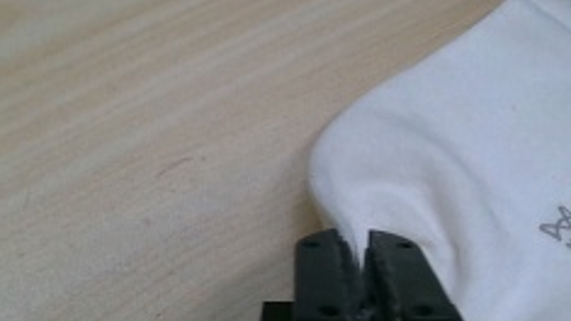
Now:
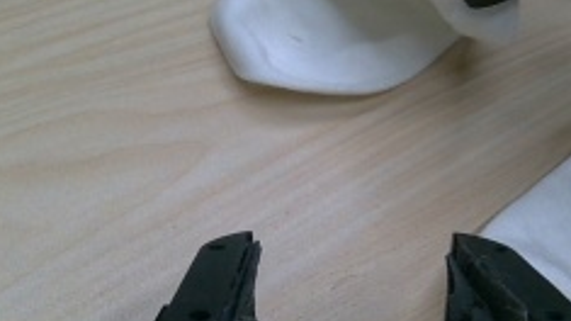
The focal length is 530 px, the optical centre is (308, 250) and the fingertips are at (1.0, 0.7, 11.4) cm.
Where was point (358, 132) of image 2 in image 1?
out of view
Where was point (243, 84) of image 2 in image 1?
out of view
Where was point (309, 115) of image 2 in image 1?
out of view
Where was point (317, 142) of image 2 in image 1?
[161, 8]
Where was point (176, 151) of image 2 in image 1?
out of view
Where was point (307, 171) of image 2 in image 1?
[144, 41]
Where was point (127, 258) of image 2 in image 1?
out of view
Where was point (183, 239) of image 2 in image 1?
out of view
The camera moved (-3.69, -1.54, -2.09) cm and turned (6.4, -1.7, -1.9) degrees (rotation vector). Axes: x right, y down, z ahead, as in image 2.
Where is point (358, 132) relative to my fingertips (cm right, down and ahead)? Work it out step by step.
In image 1: out of view, so can't triangulate
Estimated depth ≈ 17.8 cm
Right of the camera = (x - centre x) × depth / focal length = (358 - 308) × 17.8 / 530 = 1.7 cm
Down from the camera = (y - centre y) × depth / focal length = (132 - 250) × 17.8 / 530 = -4.0 cm
Offset = (right, down, depth) - fingertips = (1.7, -4.0, 17.8) - (1.0, 0.7, 11.4) = (0.7, -4.7, 6.4) cm
Between the fingers? no
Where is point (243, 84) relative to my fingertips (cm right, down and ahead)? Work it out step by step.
In image 1: out of view, so can't triangulate
Estimated depth ≈ 17.9 cm
Right of the camera = (x - centre x) × depth / focal length = (243 - 308) × 17.9 / 530 = -2.2 cm
Down from the camera = (y - centre y) × depth / focal length = (84 - 250) × 17.9 / 530 = -5.6 cm
Offset = (right, down, depth) - fingertips = (-2.2, -5.6, 17.9) - (1.0, 0.7, 11.4) = (-3.2, -6.3, 6.5) cm
Between the fingers? no
